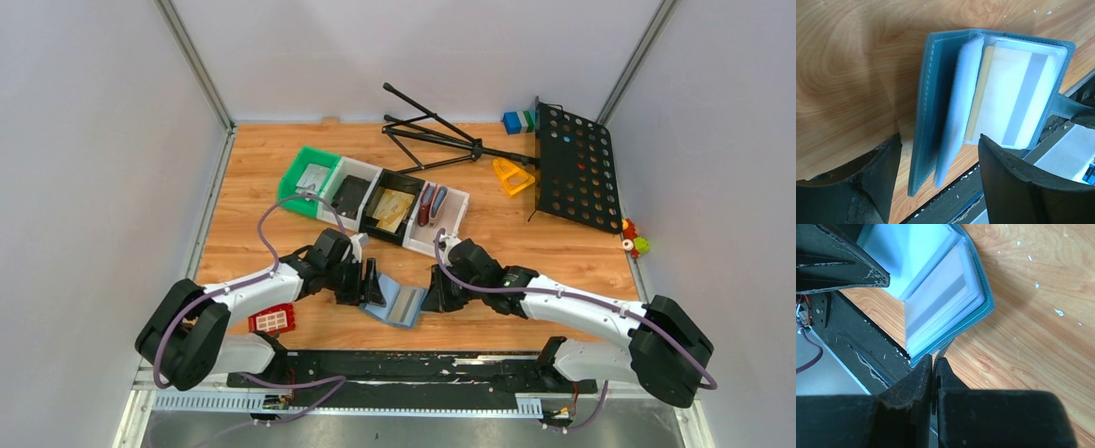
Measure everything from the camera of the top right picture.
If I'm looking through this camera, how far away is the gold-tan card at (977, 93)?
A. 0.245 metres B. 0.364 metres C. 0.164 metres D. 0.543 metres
C
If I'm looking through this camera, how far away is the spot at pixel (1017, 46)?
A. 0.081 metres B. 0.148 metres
B
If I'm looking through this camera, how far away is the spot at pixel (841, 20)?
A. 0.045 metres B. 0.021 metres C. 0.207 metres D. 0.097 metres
D
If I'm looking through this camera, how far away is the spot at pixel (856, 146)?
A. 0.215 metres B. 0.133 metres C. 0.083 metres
B
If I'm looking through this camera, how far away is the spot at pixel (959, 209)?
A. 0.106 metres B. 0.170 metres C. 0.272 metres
C
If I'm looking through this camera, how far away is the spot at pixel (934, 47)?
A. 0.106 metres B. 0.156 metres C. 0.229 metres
A
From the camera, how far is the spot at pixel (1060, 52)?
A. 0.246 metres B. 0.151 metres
B
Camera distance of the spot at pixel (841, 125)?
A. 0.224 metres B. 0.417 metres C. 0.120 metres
C
